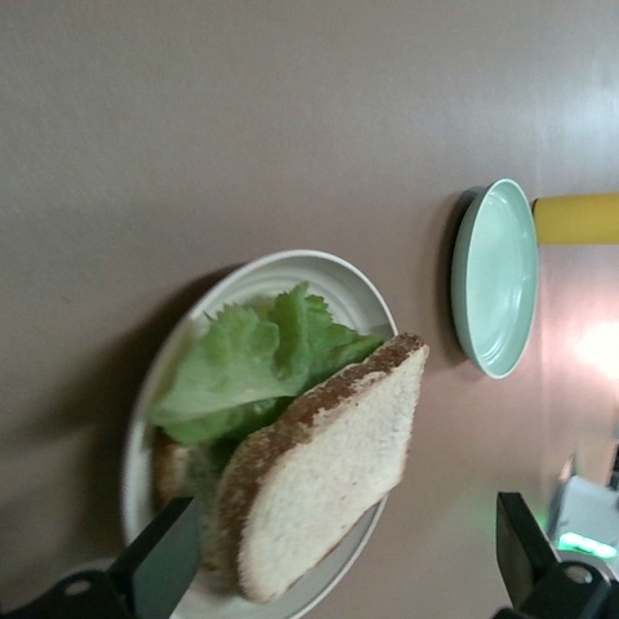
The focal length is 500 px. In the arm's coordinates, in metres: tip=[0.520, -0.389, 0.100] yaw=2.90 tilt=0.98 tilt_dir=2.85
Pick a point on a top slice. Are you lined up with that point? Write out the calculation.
Top slice: pixel (320, 488)
Where the gripper would land if it went straight down: (186, 447)
Error right in the picture: about 0.047 m
Error up in the picture: about -0.030 m
Picture right, in the arm's axes = (cos(yaw), sin(yaw)) = (cos(2.90), sin(2.90)) = (-0.971, 0.239)
Picture up, in the arm's axes = (-sin(yaw), cos(yaw)) = (-0.239, -0.971)
Move = error right * picture right + error up * picture up = 0.047 * (-0.971, 0.239) + (-0.030) * (-0.239, -0.971) = (-0.038, 0.040) m
Goal = tip + move = (0.520, -0.389) + (-0.038, 0.040) = (0.482, -0.349) m
Length of the move = sqrt((-0.038)^2 + 0.040^2) = 0.055 m
Lined up (within 0.02 m)? 0.055 >= 0.02, so no
